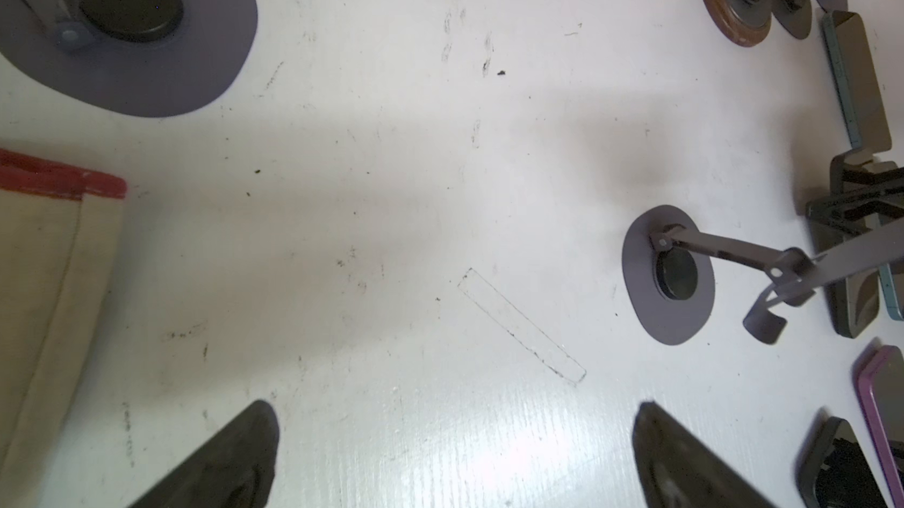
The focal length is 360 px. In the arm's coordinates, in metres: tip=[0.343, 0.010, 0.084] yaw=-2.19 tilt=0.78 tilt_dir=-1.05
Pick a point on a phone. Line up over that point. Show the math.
Phone: pixel (839, 488)
Spot straight below the gripper: (387, 375)
Error right in the picture: about 0.344 m
Error up in the picture: about -0.098 m
Picture right, in the arm's axes = (cos(yaw), sin(yaw)) = (cos(-2.19), sin(-2.19)) = (-0.580, -0.814)
Picture up, in the arm's axes = (-sin(yaw), cos(yaw)) = (0.814, -0.580)
Move = error right * picture right + error up * picture up = 0.344 * (-0.580, -0.814) + (-0.098) * (0.814, -0.580) = (-0.279, -0.223) m
Target = tip + move = (0.343, 0.010) + (-0.279, -0.223) = (0.064, -0.213) m
Length of the move = sqrt((-0.279)^2 + (-0.223)^2) = 0.357 m
Already lined up (within 0.02 m)? 0.357 >= 0.02, so no
